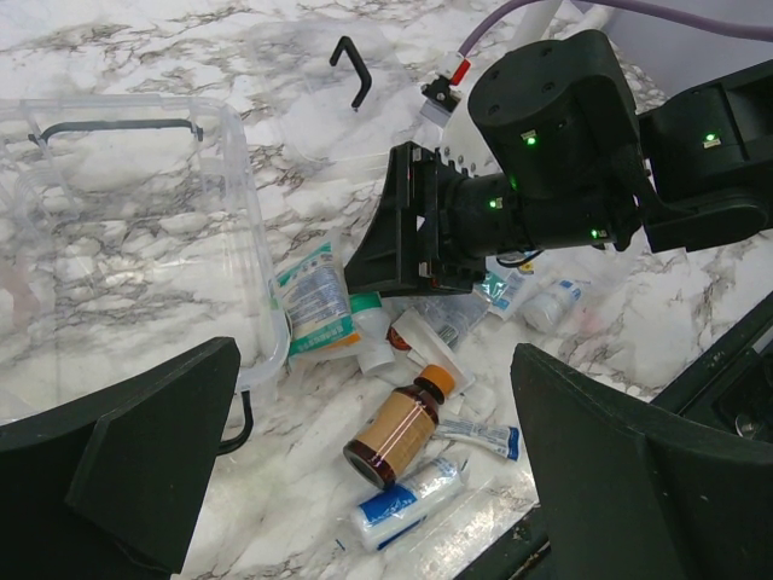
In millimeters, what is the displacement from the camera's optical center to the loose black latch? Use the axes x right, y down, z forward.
(-27, -229, 494)
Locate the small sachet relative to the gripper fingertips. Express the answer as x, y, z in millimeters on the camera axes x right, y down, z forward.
(81, 99, 240)
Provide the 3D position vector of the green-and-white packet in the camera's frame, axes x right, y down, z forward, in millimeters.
(-56, 2, 352)
